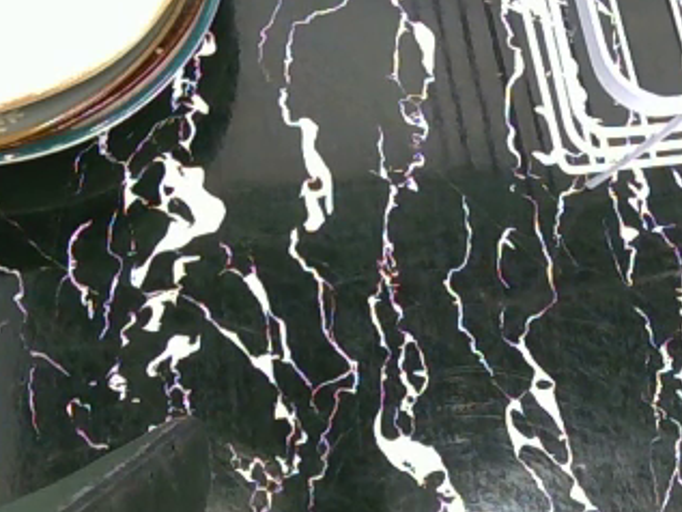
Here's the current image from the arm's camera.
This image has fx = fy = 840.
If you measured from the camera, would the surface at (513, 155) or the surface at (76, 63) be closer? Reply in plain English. It's the surface at (76, 63).
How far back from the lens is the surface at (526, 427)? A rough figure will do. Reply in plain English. The camera is 34 centimeters from the surface at (526, 427).
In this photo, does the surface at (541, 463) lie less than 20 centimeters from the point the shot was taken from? no
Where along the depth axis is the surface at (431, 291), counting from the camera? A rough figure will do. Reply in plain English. That's 36 centimeters.
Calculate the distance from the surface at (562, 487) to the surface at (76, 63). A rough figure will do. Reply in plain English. 24 centimeters
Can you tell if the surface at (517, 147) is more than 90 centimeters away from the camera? no
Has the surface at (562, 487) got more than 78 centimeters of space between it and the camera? no
